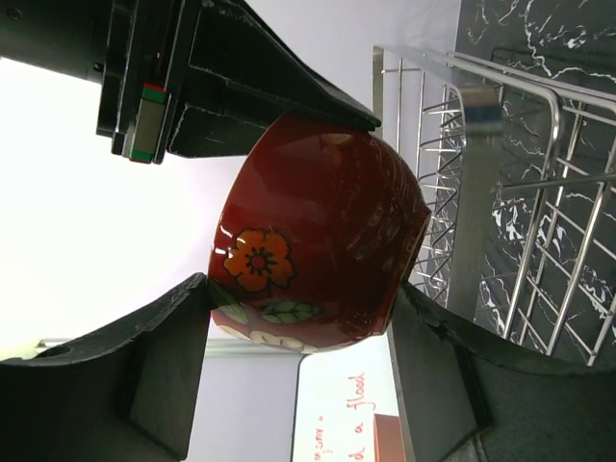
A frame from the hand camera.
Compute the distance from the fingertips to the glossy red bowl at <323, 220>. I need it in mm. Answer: Estimated at 38 mm.
